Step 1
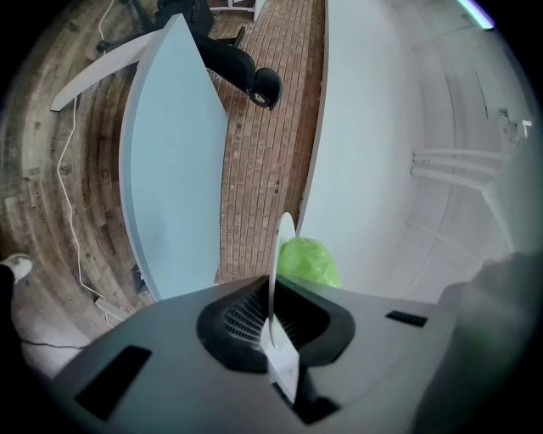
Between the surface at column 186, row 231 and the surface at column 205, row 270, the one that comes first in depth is the surface at column 186, row 231.
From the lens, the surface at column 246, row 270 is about 120.1 cm away.
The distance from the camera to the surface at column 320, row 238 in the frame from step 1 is 104.9 cm.
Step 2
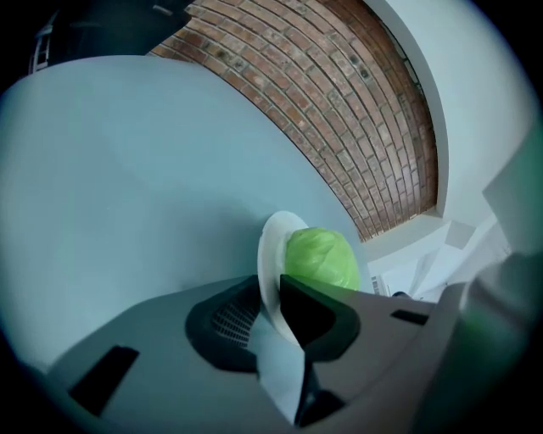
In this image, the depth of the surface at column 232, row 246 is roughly 12.0 cm.
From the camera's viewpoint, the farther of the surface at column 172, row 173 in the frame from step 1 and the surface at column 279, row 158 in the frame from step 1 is the surface at column 279, row 158 in the frame from step 1.
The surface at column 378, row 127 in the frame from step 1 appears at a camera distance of 78.4 cm.
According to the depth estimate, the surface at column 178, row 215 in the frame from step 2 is 9.3 cm from the camera.
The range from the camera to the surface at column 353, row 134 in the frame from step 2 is 44.8 cm.
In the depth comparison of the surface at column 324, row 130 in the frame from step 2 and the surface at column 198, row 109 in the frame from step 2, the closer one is the surface at column 198, row 109 in the frame from step 2.
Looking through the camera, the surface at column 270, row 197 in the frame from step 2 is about 20.0 cm away.
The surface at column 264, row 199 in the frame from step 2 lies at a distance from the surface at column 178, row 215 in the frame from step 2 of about 11.8 cm.
